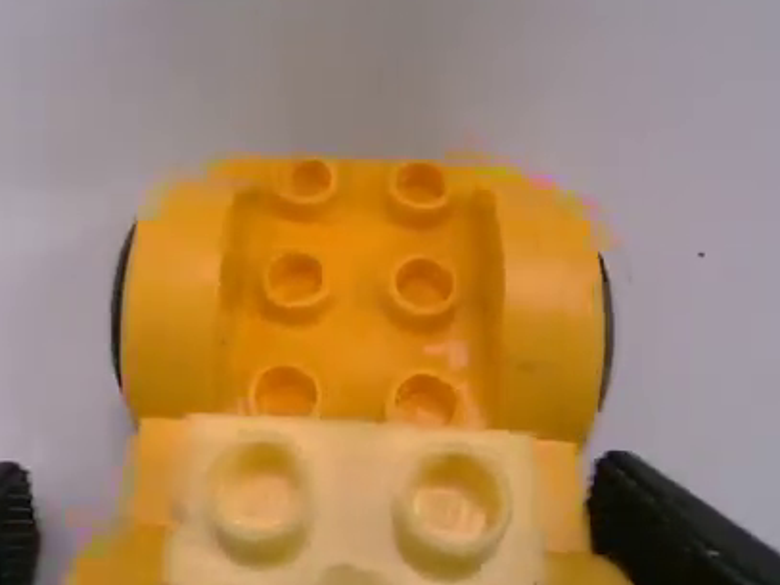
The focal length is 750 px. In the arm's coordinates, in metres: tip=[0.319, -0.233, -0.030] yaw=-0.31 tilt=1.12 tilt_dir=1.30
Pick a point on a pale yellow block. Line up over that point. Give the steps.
Pale yellow block: at (347, 557)
Going straight down, the gripper lands at: (311, 499)
Gap right in the picture ≈ 0.006 m
Gap up in the picture ≈ -0.015 m
Picture right, in the arm's axes = (cos(yaw), sin(yaw)) = (cos(-0.31), sin(-0.31)) = (0.952, -0.305)
Picture up, in the arm's axes = (-sin(yaw), cos(yaw)) = (0.305, 0.952)
Move = gap right × picture right + gap up × picture up = 0.006 × (0.952, -0.305) + (-0.015) × (0.305, 0.952) = (0.001, -0.016) m
Target = tip + move = (0.319, -0.233) + (0.001, -0.016) = (0.320, -0.249) m
Distance to move = √(0.001² + (-0.016)²) = 0.016 m
Lined up before the move (within 0.02 m)? 0.016 < 0.02, so yes
